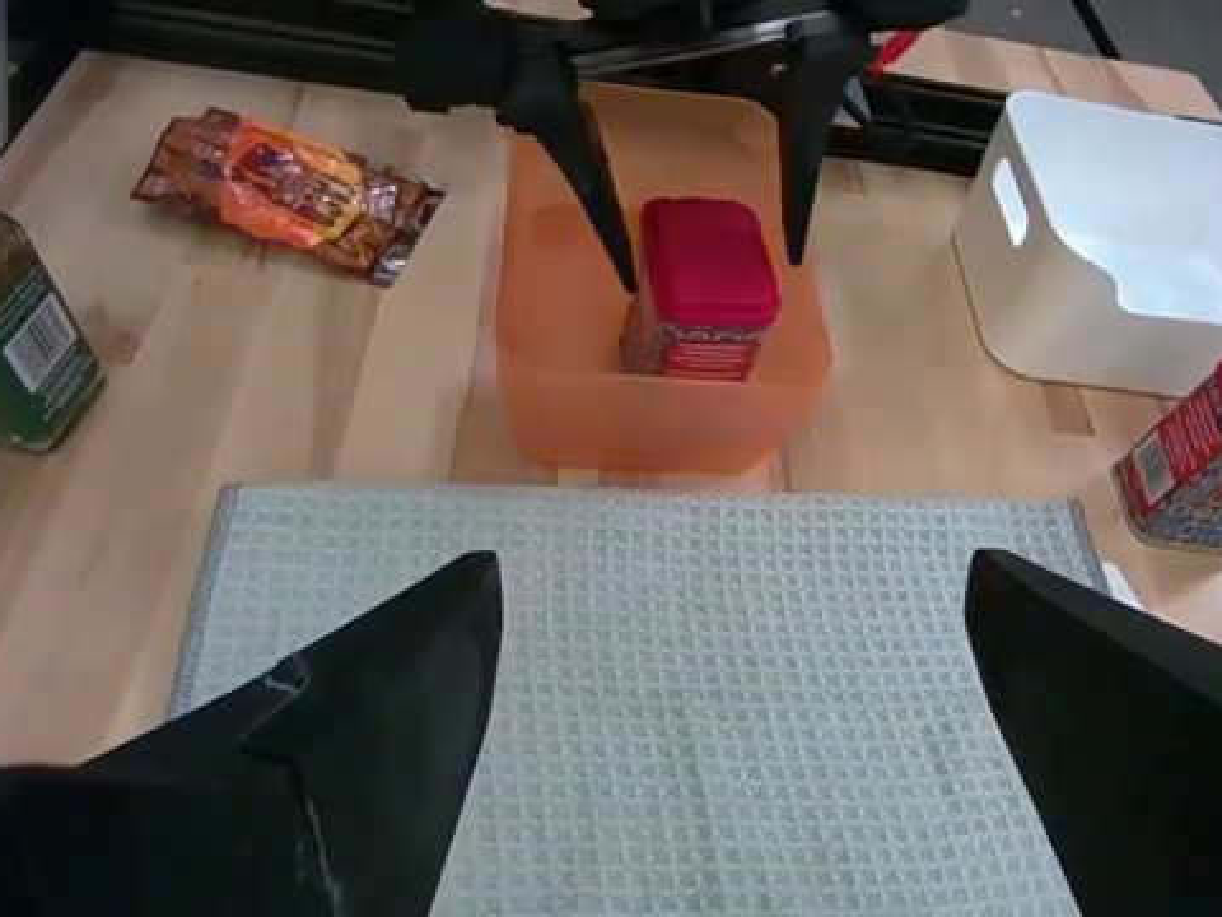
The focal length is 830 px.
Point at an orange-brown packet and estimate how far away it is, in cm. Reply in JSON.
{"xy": [283, 174], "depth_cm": 40.0}
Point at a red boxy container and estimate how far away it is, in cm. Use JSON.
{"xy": [701, 289], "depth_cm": 30.2}
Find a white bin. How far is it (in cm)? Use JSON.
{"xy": [1190, 227], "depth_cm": 50.4}
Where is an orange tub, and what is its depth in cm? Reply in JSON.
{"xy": [660, 383], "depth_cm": 29.9}
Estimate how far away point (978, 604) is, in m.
0.106
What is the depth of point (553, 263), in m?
0.415
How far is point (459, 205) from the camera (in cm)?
42.9
